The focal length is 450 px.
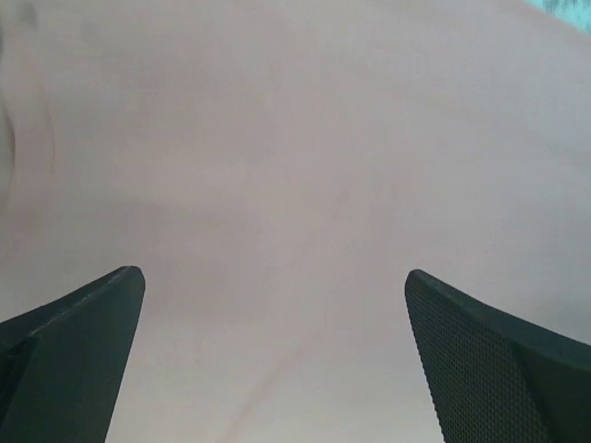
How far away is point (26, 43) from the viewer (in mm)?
234

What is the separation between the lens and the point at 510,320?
0.101 meters

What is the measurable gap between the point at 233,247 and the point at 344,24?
0.167 meters

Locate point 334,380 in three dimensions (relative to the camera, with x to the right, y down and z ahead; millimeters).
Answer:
(30, 122, 343)

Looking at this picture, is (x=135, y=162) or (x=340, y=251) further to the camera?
(x=340, y=251)

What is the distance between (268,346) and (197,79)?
0.611ft

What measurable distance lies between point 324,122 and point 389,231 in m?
0.097

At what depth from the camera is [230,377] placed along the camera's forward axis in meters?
0.310

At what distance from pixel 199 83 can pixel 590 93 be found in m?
0.342

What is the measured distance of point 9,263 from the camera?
24.6 cm

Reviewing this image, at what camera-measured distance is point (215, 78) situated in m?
0.276

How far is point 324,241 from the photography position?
322 mm

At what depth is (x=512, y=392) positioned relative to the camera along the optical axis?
8.4cm

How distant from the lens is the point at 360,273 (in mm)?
338

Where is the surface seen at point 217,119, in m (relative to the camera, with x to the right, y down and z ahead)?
(-0.049, -0.064, 0.280)

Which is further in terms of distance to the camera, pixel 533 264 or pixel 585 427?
pixel 533 264

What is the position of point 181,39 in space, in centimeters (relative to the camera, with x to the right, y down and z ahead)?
(-6.8, -10.9, 26.5)

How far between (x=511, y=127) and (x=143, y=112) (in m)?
0.288

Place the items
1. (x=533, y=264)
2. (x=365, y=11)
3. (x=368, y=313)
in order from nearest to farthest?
1. (x=365, y=11)
2. (x=368, y=313)
3. (x=533, y=264)

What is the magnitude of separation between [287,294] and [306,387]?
0.251 ft

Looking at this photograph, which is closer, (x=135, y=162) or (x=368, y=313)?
(x=135, y=162)

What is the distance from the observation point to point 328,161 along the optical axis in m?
0.314

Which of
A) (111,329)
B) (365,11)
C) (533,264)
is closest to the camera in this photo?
(111,329)
